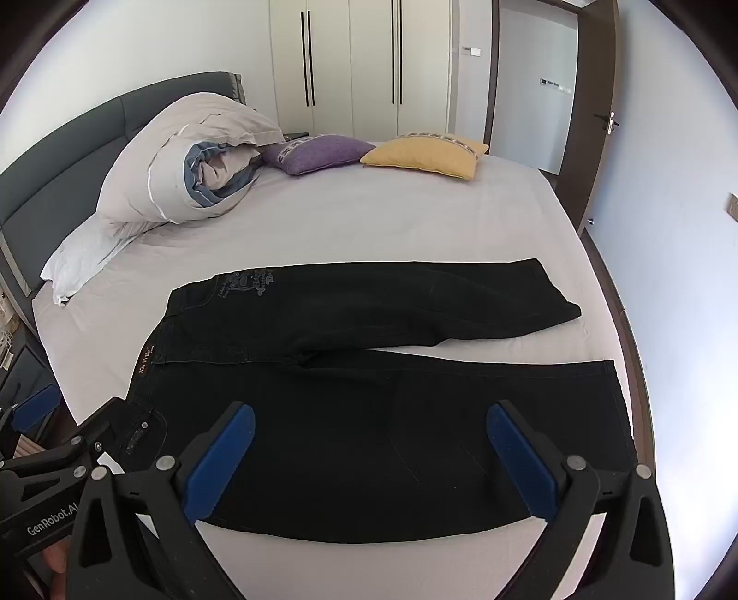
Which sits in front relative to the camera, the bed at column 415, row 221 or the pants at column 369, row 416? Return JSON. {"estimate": "pants"}
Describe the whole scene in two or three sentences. A pair of black pants is spread out on a bed with a pale sheet and a dark grey headboard. A rolled quilt and two cushions, one purple and one yellow, lie towards the far side of the bed. Cream cupboards and an open doorway are in the background, and black gripper parts with blue pads are in the foreground.
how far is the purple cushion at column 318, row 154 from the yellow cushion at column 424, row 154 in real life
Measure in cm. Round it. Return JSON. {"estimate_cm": 42}
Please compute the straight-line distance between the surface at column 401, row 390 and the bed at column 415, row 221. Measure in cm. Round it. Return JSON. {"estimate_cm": 49}
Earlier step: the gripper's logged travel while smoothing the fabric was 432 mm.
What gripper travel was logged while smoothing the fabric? The logged gripper travel was 432 mm.
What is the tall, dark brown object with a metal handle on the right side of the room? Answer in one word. Door
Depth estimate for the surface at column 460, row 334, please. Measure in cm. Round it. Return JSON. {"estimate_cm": 39}
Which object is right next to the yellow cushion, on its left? The purple cushion is right next to it on the left.
